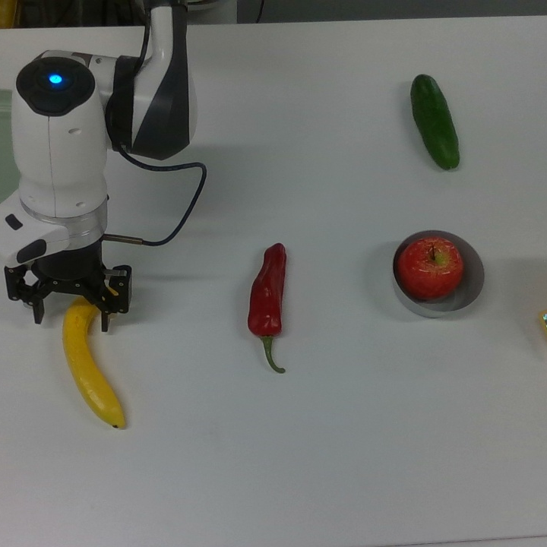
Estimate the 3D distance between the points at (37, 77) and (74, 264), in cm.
21.0
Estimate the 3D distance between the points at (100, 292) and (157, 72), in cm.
27.3
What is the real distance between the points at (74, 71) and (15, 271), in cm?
26.8
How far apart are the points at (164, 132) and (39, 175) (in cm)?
13.6
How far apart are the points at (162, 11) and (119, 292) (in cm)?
31.6
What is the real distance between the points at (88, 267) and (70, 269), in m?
0.02
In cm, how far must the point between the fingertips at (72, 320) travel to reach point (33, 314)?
4.8
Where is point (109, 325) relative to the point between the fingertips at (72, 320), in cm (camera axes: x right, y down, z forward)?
4.8, 0.5, -0.7
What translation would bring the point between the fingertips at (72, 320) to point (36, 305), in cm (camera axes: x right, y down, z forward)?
-3.5, -2.1, -3.6
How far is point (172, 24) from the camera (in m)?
0.68
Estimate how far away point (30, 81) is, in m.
0.60
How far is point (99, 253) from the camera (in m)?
0.76
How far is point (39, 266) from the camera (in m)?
0.75
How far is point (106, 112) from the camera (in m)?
0.68
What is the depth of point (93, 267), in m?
0.76
